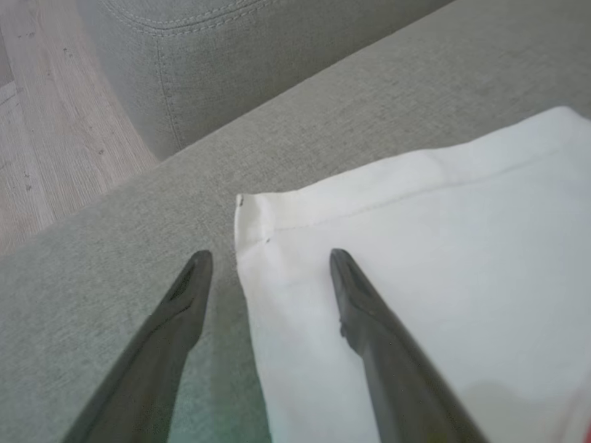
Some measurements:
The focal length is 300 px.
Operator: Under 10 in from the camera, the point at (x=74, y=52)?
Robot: no
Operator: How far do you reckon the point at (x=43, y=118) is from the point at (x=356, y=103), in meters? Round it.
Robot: approx. 0.76 m
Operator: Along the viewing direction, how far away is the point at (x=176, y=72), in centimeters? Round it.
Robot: approx. 24 cm
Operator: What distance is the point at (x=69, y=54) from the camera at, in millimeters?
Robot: approx. 681 mm
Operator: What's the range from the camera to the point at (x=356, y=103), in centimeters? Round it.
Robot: approx. 14 cm
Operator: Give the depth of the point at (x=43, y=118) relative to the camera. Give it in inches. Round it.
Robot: approx. 24 in
